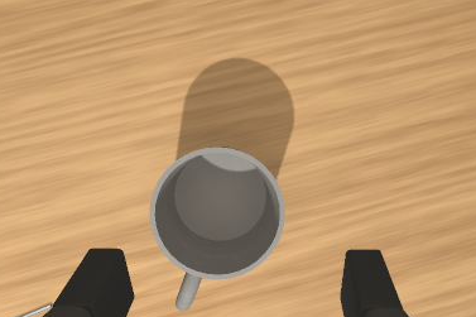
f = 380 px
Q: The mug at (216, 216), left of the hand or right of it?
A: left
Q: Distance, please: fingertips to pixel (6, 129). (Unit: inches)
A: 10.1 inches
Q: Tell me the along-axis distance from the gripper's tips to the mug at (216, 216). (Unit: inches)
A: 6.5 inches
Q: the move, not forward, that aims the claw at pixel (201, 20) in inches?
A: 1.7 inches left / 1.6 inches up
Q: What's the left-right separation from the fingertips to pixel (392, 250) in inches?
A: 4.4 inches right
